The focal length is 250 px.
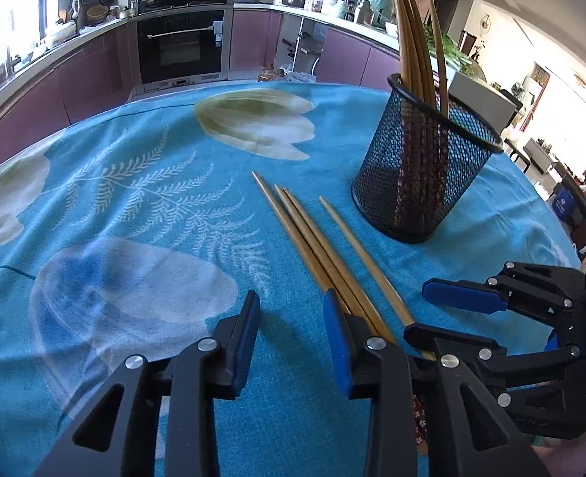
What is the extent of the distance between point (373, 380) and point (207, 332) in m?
0.086

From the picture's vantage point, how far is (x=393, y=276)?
153 mm

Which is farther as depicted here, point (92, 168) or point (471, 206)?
point (471, 206)

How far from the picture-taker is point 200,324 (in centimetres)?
11.8

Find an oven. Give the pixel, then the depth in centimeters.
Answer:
(180, 45), 148.2 centimeters

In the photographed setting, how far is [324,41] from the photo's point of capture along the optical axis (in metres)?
1.041

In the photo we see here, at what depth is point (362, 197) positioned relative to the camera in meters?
0.179

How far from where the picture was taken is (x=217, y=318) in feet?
0.399

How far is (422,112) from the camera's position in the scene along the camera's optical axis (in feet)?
0.348

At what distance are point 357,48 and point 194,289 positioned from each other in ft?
3.821

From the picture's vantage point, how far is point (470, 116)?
5.44 inches

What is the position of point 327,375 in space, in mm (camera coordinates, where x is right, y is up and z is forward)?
(18, -70, 113)

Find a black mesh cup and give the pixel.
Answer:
[421, 170]

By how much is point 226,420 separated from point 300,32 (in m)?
1.861

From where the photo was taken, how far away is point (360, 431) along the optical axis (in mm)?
96

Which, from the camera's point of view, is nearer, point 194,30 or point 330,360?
point 330,360

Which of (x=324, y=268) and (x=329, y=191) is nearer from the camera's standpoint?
(x=324, y=268)

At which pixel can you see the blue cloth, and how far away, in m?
(126, 215), 0.143 m

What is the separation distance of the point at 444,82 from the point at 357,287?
6.54 inches

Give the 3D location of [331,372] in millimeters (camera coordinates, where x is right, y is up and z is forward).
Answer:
(20, -69, 115)
